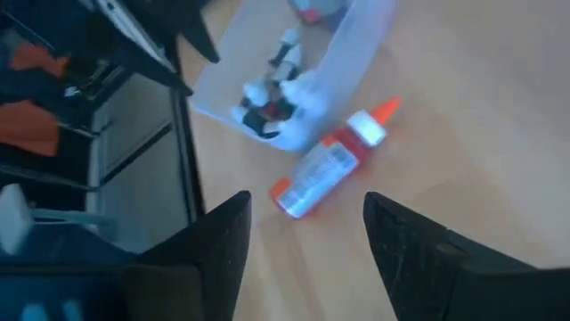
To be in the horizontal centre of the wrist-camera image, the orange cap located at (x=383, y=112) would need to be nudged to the left.
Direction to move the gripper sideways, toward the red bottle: right.
